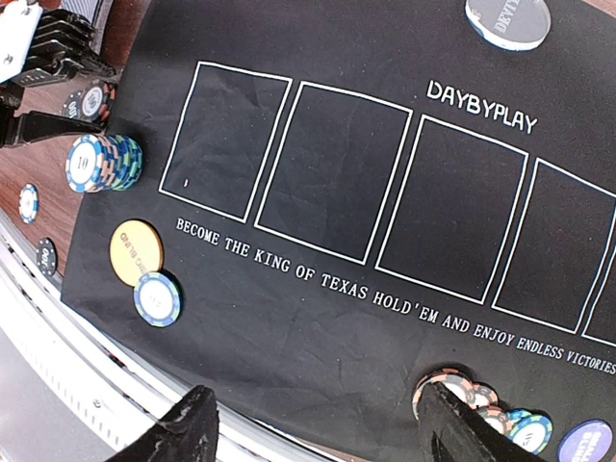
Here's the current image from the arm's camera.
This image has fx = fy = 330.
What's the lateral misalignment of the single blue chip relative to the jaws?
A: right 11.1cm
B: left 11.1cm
B
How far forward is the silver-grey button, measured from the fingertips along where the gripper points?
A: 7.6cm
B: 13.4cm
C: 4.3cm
B
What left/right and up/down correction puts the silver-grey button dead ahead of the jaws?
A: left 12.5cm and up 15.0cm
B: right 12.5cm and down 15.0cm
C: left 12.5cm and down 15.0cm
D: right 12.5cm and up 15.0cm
D
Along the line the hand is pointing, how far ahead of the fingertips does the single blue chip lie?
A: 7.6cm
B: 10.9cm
B
